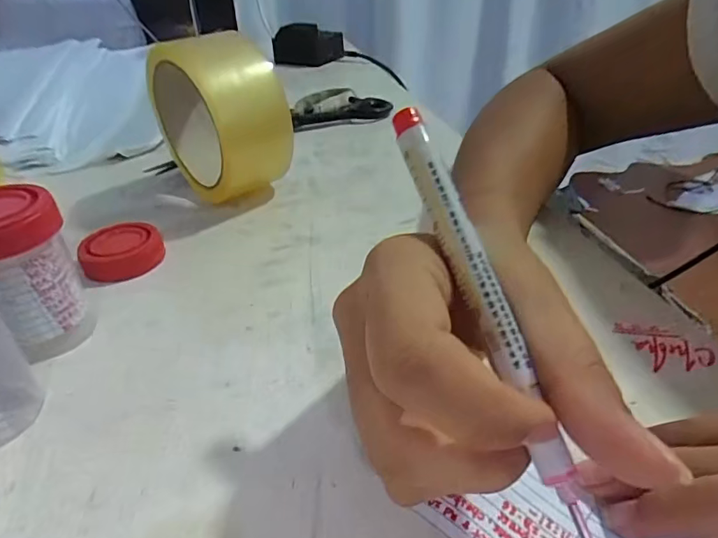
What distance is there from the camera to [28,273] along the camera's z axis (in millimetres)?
194

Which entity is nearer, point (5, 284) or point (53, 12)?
point (5, 284)

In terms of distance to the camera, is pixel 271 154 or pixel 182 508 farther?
pixel 271 154

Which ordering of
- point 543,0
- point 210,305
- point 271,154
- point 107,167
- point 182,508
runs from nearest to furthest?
point 182,508 < point 210,305 < point 271,154 < point 107,167 < point 543,0

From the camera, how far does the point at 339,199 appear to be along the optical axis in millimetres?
329

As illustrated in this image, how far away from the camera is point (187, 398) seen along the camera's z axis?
0.192 meters

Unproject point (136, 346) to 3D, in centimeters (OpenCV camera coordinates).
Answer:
(-10.0, 3.5, 21.8)

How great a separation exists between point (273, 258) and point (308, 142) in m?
0.179

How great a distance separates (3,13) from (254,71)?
1259 millimetres

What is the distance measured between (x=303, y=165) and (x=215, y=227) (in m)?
0.103

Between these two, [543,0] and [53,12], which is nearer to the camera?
[543,0]

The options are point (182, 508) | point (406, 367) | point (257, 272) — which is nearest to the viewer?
point (406, 367)

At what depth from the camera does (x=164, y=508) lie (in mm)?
155

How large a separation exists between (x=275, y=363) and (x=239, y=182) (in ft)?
0.494

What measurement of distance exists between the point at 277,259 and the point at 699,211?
225.9 centimetres

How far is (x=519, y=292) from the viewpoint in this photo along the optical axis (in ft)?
0.439

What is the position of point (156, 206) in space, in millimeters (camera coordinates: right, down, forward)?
(-140, -44, 335)

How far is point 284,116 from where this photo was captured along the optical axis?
32.3cm

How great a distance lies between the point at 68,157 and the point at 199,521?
14.25 inches

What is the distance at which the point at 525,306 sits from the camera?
130mm

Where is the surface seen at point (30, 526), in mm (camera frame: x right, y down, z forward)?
(-104, 82, 153)

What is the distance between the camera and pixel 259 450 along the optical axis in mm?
171

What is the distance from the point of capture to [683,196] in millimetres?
2015
